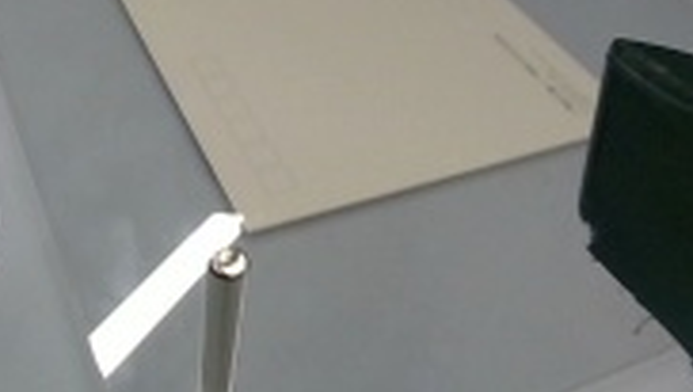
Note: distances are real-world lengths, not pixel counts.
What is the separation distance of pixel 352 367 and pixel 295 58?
0.367ft

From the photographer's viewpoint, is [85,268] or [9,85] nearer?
[85,268]

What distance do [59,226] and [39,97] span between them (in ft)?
0.169

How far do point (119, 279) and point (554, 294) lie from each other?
10.6 centimetres

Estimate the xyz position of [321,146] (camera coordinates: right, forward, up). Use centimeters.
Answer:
(-0.8, 23.7, 1.4)

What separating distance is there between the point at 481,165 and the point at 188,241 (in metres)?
0.088

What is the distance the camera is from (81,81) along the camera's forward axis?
24.1cm

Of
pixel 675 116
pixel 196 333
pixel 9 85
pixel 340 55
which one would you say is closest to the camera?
pixel 675 116

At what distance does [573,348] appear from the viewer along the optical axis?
204 mm

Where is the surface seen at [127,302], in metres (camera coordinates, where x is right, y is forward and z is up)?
(-0.051, 0.191, -0.025)

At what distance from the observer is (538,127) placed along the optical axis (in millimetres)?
258

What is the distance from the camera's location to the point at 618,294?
0.713ft

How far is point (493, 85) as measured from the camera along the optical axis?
27.0cm

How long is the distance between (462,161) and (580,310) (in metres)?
0.053

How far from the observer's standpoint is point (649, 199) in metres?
0.096

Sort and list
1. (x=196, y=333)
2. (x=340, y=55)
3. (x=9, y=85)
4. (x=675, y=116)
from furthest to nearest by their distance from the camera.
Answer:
(x=340, y=55), (x=9, y=85), (x=196, y=333), (x=675, y=116)

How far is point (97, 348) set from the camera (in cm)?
18.1

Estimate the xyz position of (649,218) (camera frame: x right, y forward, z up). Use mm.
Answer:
(33, 96, -2)

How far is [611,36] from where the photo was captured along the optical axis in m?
0.301

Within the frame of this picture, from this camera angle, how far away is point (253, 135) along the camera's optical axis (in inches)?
9.28

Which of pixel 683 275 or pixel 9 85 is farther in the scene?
pixel 9 85

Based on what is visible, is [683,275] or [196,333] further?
[196,333]

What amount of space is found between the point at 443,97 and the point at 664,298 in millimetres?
171
